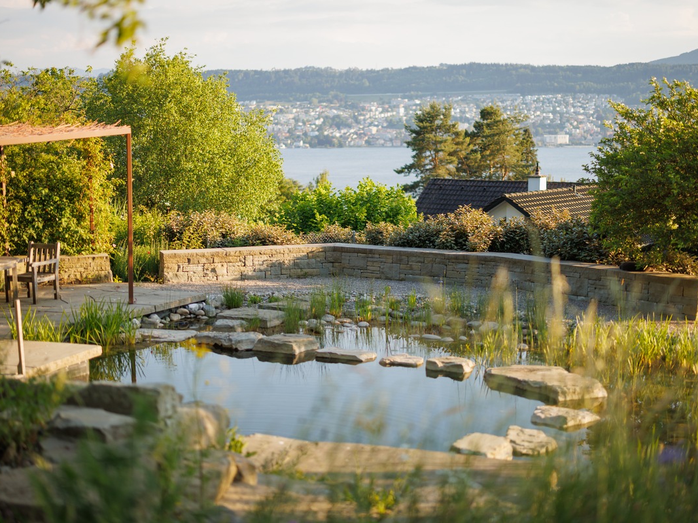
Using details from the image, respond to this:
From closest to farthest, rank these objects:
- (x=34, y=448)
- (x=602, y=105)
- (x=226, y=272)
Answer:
(x=34, y=448) → (x=226, y=272) → (x=602, y=105)

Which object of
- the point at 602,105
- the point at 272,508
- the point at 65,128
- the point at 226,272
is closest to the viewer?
the point at 272,508

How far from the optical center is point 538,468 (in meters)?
3.04

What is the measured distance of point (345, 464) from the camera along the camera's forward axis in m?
3.96

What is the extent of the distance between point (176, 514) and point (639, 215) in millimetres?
8040

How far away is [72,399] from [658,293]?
7395mm

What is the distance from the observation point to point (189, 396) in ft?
18.6

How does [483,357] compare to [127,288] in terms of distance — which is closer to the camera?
[483,357]

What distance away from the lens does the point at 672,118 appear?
9.82 metres

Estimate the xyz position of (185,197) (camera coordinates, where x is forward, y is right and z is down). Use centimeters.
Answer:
(2724, -607, -239)

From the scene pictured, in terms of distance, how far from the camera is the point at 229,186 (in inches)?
1101

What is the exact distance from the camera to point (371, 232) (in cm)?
1349

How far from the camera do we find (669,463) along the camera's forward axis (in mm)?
3892

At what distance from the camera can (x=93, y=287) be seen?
10328mm

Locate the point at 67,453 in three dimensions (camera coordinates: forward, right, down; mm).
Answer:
(3218, -1231, 839)

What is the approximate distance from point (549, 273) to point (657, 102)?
2.82 meters

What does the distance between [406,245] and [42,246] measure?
19.3ft

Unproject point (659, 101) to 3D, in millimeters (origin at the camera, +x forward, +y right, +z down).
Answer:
(10075, 4323, -2235)

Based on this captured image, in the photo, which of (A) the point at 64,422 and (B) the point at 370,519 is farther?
(A) the point at 64,422

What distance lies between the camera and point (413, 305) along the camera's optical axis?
9531 millimetres

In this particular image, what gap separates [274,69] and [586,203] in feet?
200

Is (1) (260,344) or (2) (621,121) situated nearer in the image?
(1) (260,344)

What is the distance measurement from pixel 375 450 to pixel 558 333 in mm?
3878
